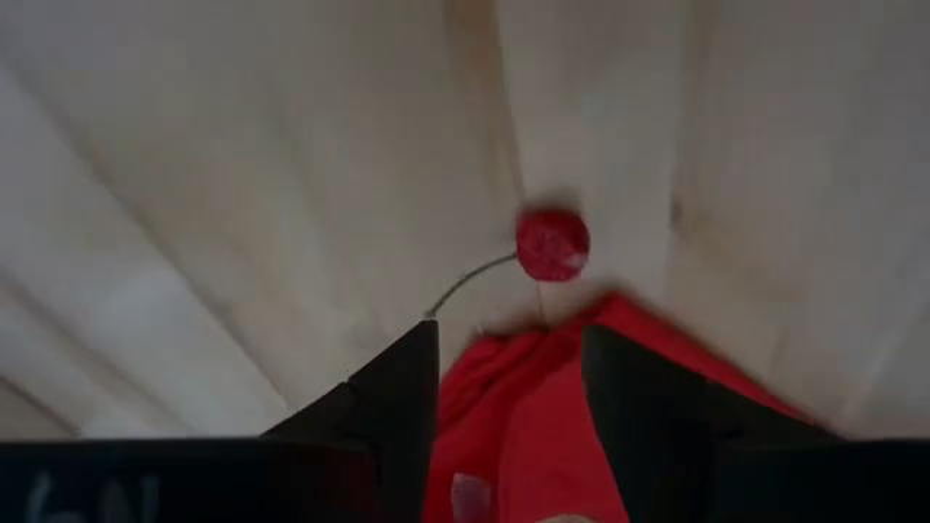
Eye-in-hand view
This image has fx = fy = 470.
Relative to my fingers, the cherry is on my right.
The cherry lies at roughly 145 millimeters from the camera.
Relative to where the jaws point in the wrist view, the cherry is 12 millimeters up.
